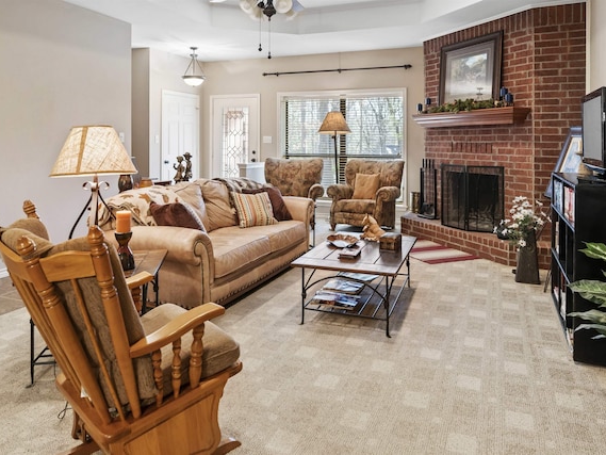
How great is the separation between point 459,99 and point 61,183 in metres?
4.65

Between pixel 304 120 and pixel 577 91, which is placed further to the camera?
pixel 304 120

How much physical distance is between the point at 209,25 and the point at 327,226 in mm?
3178

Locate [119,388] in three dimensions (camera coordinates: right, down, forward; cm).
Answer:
(-55, 49, 143)

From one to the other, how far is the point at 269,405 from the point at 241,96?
6972 millimetres

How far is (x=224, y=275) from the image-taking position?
11.0 ft

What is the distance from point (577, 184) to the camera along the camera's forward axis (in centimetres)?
255

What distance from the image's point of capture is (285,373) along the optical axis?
248 centimetres

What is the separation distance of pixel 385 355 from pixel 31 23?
14.7ft

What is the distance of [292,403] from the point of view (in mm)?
2178

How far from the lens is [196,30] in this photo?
623cm

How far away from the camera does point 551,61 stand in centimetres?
485

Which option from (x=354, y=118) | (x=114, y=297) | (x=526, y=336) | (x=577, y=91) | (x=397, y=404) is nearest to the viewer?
(x=114, y=297)

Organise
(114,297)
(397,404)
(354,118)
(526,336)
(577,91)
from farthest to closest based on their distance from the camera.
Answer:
(354,118)
(577,91)
(526,336)
(397,404)
(114,297)

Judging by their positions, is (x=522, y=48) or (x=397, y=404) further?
(x=522, y=48)

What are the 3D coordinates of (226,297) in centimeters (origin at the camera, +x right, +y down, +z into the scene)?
(-56, 51, 347)

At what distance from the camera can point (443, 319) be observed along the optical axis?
10.8ft

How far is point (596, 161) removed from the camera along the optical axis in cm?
292

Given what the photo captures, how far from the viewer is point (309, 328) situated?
311cm

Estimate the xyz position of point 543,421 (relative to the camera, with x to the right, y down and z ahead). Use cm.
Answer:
(103, 83, 203)

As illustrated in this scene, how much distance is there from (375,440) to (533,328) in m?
1.72

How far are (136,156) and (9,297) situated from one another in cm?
400

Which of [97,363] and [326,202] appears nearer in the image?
[97,363]
